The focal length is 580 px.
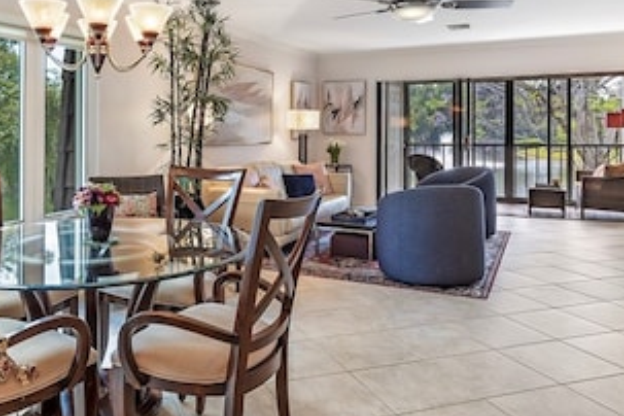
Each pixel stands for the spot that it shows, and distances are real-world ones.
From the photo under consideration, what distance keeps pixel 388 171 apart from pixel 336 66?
192 centimetres

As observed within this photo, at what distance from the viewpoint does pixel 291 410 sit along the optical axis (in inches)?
108

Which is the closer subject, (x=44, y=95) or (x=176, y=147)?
(x=44, y=95)

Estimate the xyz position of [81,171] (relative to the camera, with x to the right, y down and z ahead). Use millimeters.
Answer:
(-1946, -307, 4620)

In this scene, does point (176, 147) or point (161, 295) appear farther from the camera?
point (176, 147)

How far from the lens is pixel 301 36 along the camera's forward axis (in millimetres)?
7504

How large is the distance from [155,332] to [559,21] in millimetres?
6388

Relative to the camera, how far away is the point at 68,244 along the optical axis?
2566 mm

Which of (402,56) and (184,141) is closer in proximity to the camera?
(184,141)

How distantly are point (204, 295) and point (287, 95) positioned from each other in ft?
19.3

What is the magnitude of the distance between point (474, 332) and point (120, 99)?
3345mm

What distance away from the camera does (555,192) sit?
335 inches

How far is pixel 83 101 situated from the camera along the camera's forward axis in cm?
458

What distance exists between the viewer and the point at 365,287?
4.79m

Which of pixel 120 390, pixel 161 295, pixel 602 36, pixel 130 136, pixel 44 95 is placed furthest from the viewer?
pixel 602 36

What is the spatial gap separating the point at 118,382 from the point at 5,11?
9.59 ft

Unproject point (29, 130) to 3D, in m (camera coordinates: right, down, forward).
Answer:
(-2.12, -0.58, 4.03)

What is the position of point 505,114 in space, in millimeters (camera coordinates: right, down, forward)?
(2841, -1461, 8949)

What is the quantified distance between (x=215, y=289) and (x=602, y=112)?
7657 millimetres

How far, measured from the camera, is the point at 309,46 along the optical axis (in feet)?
27.9

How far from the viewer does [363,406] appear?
2.80 meters

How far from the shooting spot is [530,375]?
324cm

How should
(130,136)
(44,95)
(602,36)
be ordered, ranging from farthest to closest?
(602,36) → (130,136) → (44,95)
